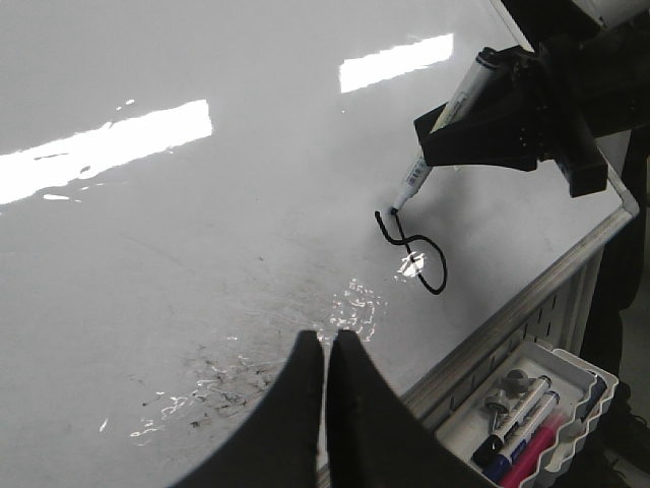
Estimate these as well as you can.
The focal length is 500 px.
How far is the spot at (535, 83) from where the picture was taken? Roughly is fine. 31 centimeters
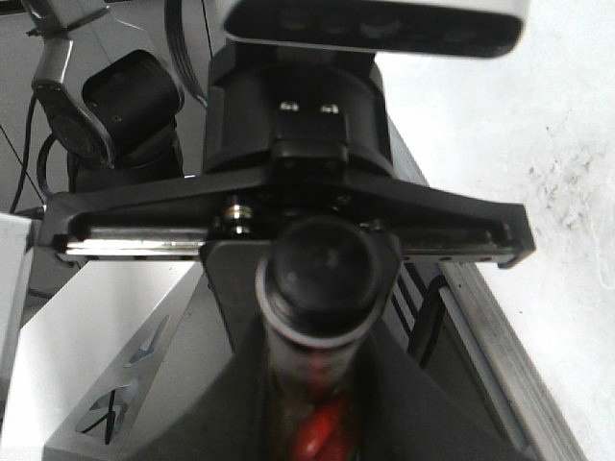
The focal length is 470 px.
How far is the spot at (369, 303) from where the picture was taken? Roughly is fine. 7 centimeters
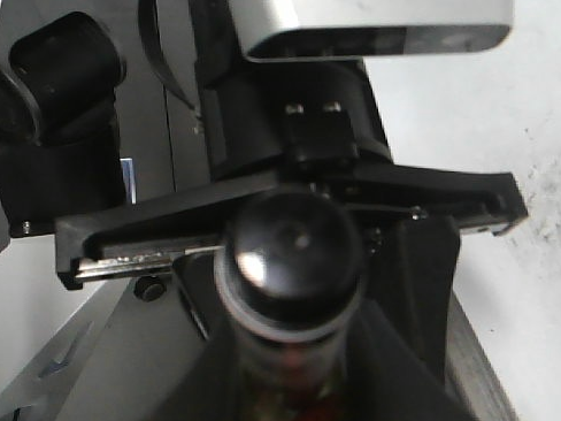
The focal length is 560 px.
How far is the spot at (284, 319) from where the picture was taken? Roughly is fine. 7 centimeters
